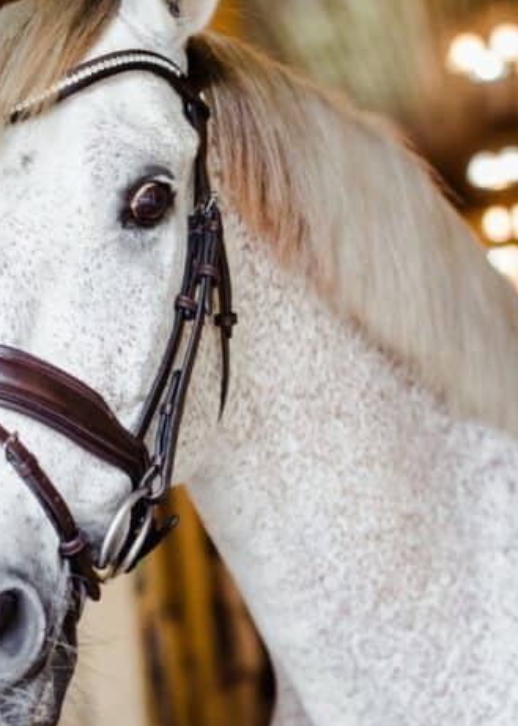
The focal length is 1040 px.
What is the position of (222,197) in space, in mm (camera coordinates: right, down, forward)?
(-44, -199, 1255)

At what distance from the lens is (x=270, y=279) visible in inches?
51.2

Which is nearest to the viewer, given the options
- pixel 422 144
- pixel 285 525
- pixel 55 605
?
pixel 55 605

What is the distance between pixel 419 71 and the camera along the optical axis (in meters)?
6.89

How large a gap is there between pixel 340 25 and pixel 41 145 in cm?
535

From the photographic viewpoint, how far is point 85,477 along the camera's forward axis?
3.30 ft

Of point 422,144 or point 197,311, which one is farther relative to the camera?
point 422,144

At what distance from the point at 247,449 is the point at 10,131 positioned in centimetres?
47

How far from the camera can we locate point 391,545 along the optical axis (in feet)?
4.30

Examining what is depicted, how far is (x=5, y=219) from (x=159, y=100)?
24 centimetres

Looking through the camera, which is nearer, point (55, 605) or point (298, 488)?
point (55, 605)

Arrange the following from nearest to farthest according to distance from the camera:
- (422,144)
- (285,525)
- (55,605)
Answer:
(55,605) → (285,525) → (422,144)

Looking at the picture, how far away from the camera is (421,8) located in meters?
5.88

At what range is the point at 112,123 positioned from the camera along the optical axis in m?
1.10

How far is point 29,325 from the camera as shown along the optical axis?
1.00 meters

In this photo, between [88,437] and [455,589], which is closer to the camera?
[88,437]

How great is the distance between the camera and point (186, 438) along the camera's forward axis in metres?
1.15

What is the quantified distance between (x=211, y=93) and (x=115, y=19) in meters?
0.14

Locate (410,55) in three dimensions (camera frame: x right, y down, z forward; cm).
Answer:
(95, -193, 661)

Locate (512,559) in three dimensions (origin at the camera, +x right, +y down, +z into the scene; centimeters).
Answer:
(33, 26, 135)

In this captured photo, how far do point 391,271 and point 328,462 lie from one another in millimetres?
264

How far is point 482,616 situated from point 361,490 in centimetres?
22

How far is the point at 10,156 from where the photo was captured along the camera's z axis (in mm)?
1064
